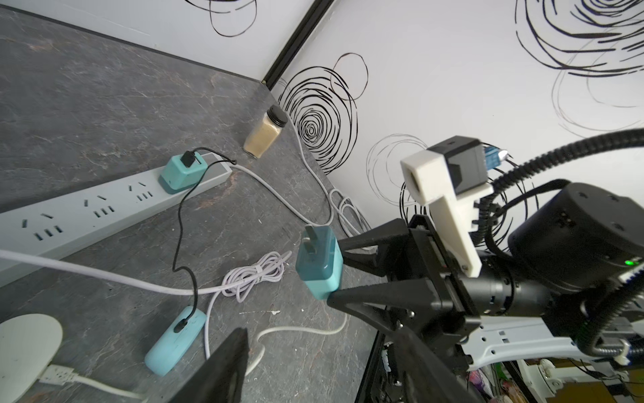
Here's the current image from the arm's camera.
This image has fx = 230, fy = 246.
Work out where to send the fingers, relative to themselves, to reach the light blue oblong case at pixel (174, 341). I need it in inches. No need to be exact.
left: 5, down: 5, forward: 3
